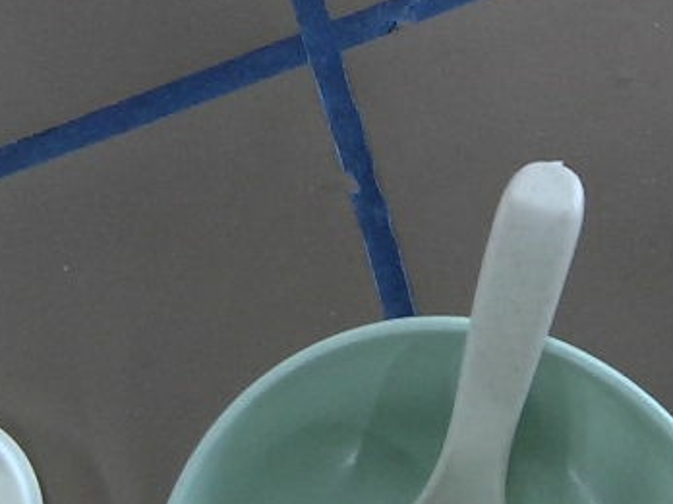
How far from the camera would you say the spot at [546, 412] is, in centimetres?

22.7cm.

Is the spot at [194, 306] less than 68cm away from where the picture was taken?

Yes.

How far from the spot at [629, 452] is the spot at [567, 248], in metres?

0.058m.

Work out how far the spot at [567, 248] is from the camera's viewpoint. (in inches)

9.6in.

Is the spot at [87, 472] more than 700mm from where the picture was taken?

No.

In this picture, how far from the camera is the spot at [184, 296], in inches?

11.0in.

